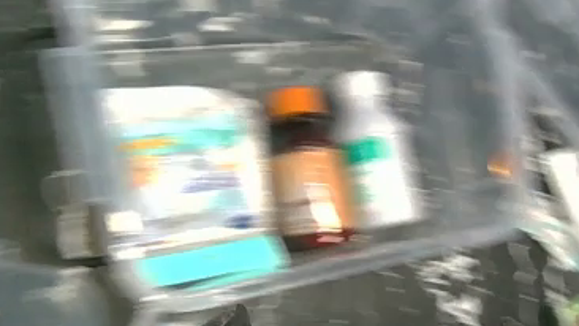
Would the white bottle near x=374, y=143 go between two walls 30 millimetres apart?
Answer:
No
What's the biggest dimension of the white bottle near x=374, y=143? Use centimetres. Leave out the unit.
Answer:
10.2
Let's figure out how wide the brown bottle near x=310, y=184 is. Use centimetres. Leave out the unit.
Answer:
4.4
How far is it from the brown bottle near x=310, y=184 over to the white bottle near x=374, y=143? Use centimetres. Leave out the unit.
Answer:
5.0
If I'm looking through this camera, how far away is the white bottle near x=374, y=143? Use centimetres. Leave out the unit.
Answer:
38.6
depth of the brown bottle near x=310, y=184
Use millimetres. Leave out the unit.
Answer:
365
